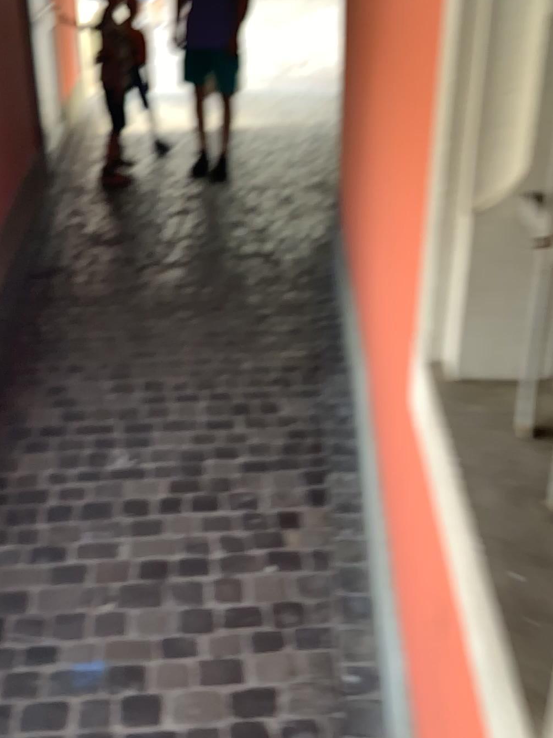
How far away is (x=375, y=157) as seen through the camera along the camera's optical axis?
2677 millimetres

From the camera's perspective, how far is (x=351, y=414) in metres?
3.03

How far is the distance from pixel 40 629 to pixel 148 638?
256mm

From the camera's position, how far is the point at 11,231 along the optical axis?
15.0ft

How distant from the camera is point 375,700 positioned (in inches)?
74.8

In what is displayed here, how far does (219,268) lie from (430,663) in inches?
122

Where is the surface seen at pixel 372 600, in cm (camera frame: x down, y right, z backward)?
(56, 23, -218)

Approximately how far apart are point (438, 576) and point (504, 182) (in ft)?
1.93

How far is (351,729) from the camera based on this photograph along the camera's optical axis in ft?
6.07

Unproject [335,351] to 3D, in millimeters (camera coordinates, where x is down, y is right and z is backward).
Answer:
(-66, 226, -3478)

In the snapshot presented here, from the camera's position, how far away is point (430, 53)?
55.1 inches

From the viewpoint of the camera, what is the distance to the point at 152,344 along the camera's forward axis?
3527 mm

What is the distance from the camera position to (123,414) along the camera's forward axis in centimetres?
302

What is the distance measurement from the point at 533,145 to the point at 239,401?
204 cm

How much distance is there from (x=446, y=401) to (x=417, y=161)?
0.56 m

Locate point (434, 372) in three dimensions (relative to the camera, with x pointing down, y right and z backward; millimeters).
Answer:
(5, 236, -1343)

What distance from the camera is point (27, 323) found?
369 cm

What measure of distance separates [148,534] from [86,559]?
184 mm
